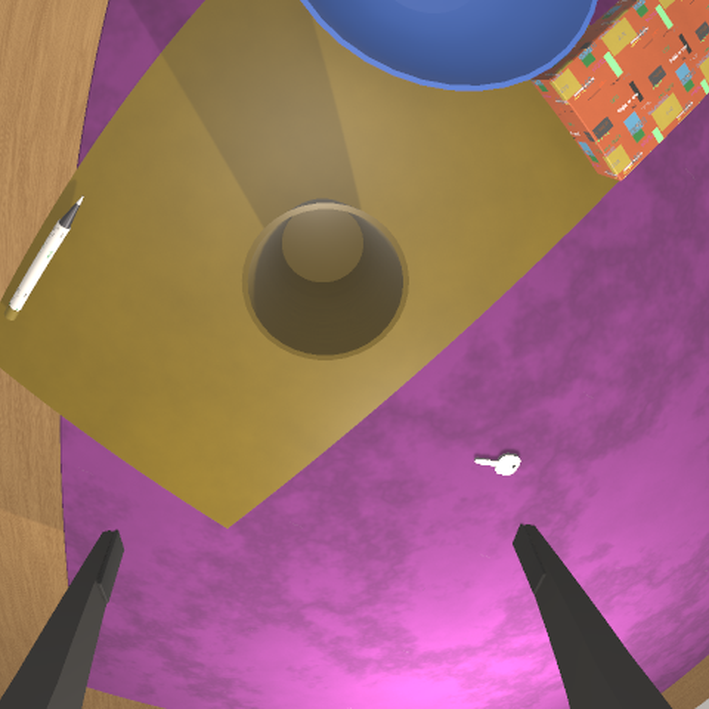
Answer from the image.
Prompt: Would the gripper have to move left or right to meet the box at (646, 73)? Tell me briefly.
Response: Confirmed: right.

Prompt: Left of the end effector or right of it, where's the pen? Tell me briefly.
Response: Left!

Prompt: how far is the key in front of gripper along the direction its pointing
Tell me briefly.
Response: Approximately 23.3 cm.

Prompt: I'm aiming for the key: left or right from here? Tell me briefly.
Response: Right, no doubt.

